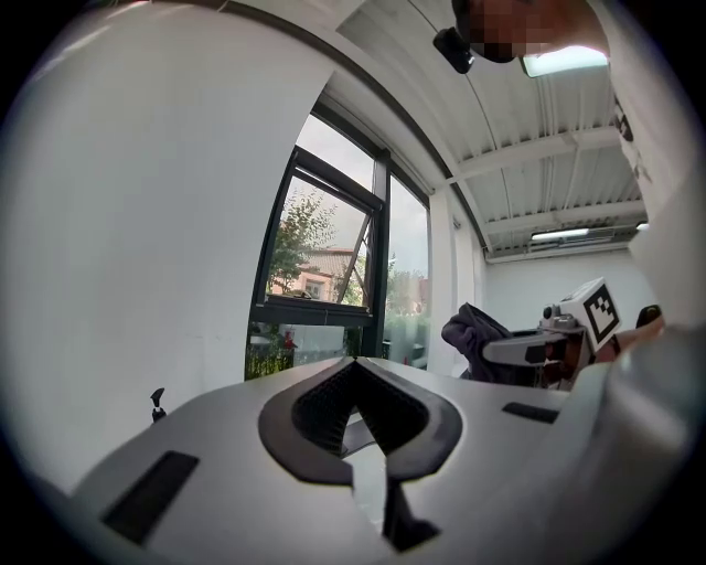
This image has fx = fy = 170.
> What's the distance to pixel (311, 129) from the camera position? A rough figure will do.
94 cm
> depth of pixel (267, 337)
A rough figure will do.
74 cm
> Estimate the distance from the camera to pixel (343, 131). A rough figure will do.
108 cm
